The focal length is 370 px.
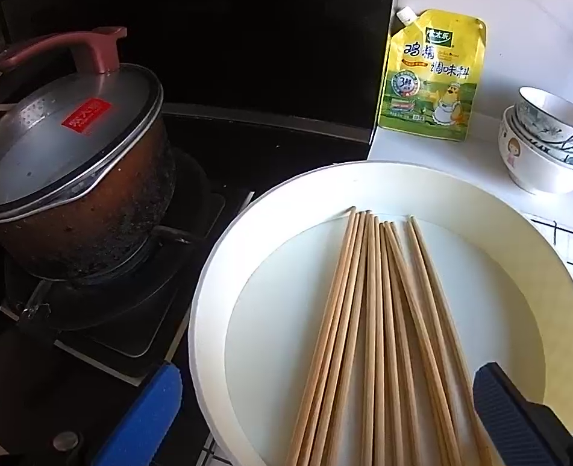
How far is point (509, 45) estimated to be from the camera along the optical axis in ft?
1.20

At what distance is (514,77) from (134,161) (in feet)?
1.51

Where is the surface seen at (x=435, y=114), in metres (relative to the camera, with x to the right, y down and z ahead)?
(0.194, -0.161, 0.443)

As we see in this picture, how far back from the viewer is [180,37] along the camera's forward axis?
432 millimetres

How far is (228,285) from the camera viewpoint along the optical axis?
0.897 ft

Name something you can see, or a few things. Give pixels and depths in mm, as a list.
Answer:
- yellow seasoning pouch (431, 75): 422 mm
- lidded pot (70, 171): 202 mm
- round cream tray (564, 292): 232 mm

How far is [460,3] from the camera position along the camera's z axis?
356mm

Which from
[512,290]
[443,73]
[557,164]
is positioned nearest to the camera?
[512,290]

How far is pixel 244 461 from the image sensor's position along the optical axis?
174 millimetres

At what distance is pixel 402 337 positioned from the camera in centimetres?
25.8

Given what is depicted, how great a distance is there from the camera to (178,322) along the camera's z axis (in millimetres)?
301

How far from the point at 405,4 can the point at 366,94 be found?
0.445 ft

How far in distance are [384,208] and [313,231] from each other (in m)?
0.07

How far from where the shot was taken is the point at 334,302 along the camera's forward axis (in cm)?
27.5

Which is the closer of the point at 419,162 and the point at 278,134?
the point at 419,162

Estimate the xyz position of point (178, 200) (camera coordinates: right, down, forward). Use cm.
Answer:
(-9.9, -3.0, 32.6)

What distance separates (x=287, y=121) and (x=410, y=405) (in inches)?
14.95

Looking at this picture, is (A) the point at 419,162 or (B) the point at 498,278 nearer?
(B) the point at 498,278
